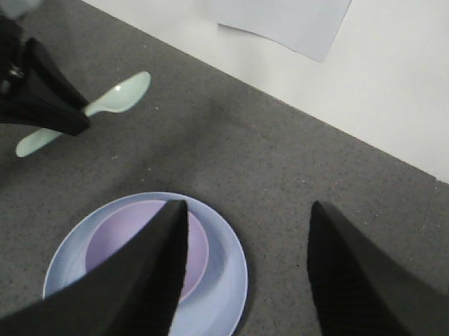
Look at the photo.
(1) With respect to the gripper, is the plate at column 211, row 312 located on the left or on the right?
A. left
B. right
Solution: A. left
(2) if the hand moves 10 cm straight ahead, does it still fall short of the plate at column 211, row 312
A. No
B. Yes
Solution: B. Yes
